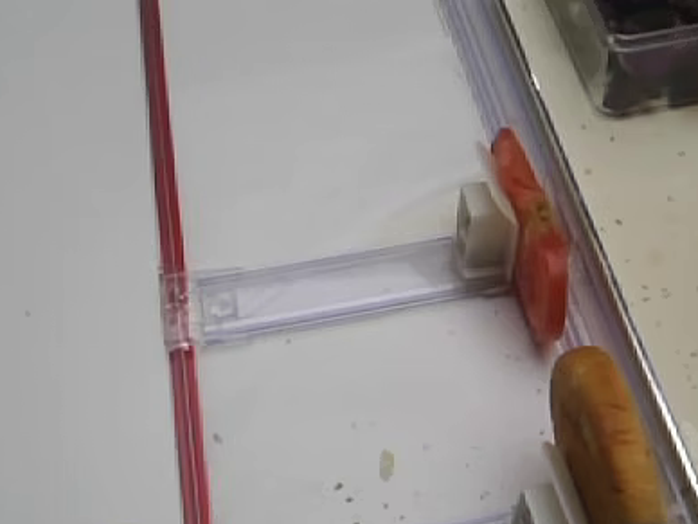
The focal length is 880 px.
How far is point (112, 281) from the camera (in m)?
0.402
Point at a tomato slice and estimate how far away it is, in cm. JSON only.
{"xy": [542, 251], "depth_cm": 33.9}
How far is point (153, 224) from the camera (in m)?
0.418
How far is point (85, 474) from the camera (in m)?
0.354
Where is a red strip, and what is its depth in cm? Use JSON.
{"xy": [186, 379], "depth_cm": 37.6}
